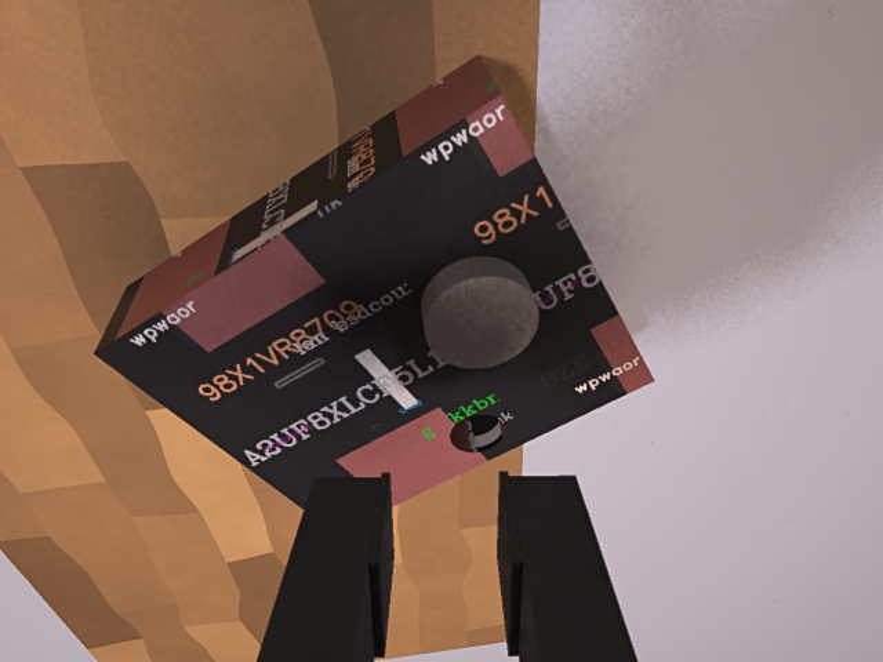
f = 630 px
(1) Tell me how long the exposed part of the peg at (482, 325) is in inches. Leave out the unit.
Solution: 0.4
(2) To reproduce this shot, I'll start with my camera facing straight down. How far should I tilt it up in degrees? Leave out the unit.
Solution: 39
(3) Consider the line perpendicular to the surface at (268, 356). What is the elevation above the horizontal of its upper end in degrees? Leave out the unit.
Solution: 90
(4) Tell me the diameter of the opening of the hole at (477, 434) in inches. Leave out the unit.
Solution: 0.7
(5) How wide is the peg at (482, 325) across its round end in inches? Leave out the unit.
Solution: 1.2
